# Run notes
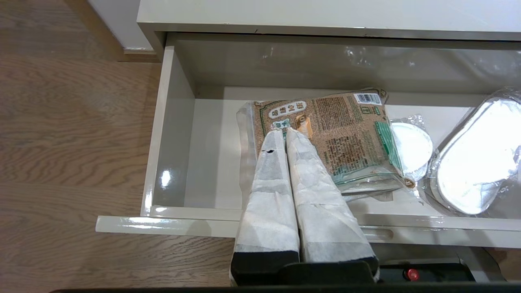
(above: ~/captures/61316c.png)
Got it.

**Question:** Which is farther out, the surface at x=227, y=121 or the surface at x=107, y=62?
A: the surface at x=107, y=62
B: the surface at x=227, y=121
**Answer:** A

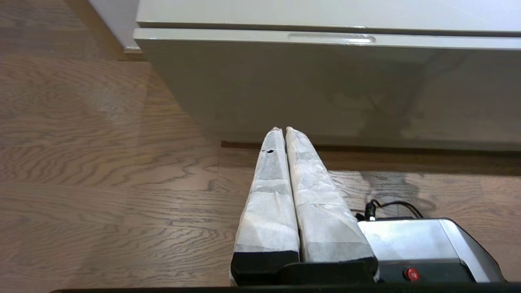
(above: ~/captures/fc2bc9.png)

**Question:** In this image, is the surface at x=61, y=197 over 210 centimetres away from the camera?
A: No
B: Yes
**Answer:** A

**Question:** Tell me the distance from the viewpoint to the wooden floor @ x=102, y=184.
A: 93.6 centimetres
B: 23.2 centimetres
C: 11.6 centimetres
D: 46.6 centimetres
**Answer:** A

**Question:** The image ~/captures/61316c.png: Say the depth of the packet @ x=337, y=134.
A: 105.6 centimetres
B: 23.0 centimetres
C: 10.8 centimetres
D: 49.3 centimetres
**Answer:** D

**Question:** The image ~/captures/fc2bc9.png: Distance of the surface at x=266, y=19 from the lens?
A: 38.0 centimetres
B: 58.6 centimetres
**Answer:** A

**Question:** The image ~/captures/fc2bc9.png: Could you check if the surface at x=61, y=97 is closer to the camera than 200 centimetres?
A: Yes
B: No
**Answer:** A

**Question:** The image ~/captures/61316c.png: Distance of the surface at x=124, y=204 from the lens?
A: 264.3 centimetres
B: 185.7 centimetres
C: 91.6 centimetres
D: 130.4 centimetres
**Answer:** C

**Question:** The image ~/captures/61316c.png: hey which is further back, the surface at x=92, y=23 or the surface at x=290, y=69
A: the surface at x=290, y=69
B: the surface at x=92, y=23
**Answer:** B

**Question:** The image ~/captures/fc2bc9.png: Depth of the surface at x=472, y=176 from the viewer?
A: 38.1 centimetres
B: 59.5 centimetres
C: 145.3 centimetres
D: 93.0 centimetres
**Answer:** D

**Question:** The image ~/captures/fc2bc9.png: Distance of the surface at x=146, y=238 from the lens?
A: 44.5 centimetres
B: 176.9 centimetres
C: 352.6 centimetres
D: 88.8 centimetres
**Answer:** D

